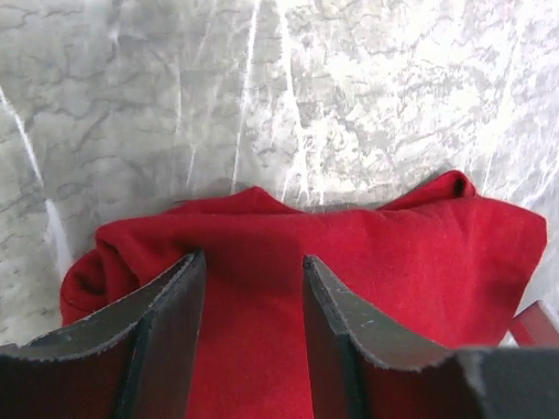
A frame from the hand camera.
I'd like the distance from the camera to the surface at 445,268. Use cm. 23
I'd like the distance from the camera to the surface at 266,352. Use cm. 18
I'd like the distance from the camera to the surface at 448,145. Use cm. 25
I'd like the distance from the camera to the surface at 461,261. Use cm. 24
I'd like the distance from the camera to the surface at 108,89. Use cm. 13
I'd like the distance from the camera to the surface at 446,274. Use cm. 23
